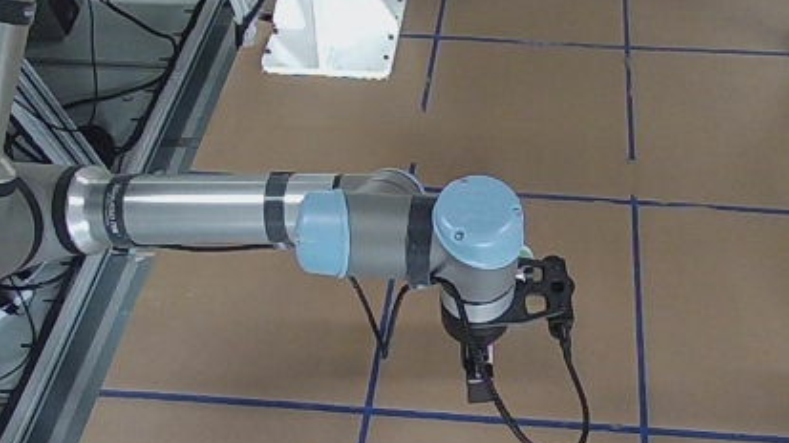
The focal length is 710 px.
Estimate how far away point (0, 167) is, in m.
0.616
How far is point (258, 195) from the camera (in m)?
0.718
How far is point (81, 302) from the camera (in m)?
1.950
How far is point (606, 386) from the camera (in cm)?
104.6
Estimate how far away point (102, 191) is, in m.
0.719
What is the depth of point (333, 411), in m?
1.026
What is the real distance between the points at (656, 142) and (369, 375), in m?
0.670
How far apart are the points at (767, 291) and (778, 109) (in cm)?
41.2
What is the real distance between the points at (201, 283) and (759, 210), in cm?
94.8
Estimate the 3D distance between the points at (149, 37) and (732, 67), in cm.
208.6
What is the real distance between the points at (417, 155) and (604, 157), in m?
0.345
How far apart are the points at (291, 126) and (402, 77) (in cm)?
24.0
